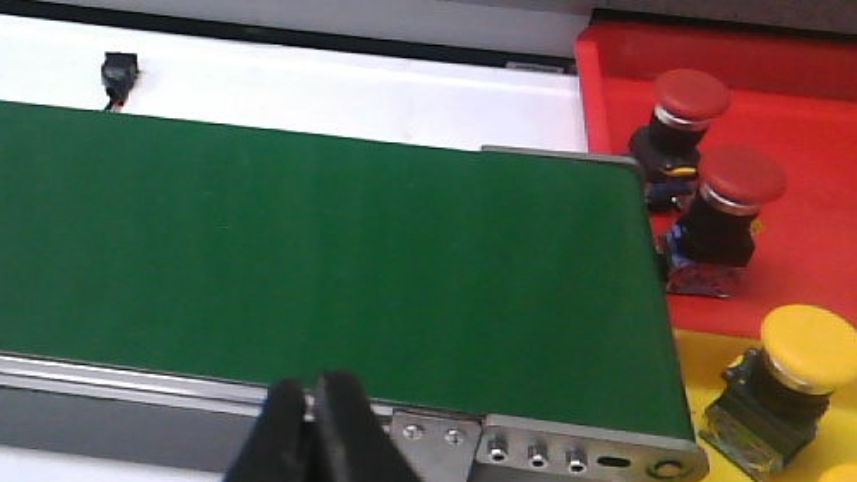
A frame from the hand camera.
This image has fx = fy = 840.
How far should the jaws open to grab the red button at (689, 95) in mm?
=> 36 millimeters
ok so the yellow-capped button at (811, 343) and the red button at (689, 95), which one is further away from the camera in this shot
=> the red button
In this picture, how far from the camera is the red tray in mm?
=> 548 millimeters
